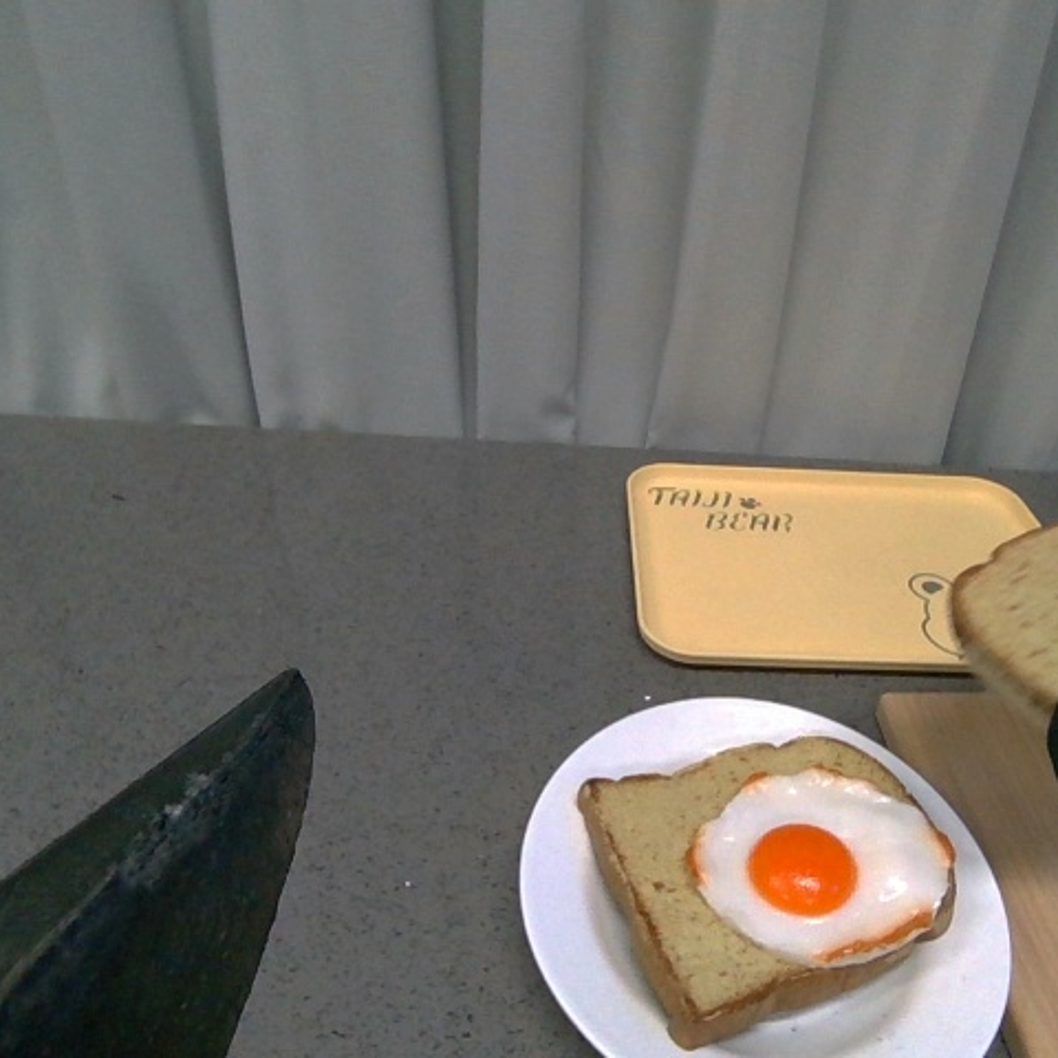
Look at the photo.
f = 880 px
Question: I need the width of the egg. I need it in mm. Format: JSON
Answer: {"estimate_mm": 87}

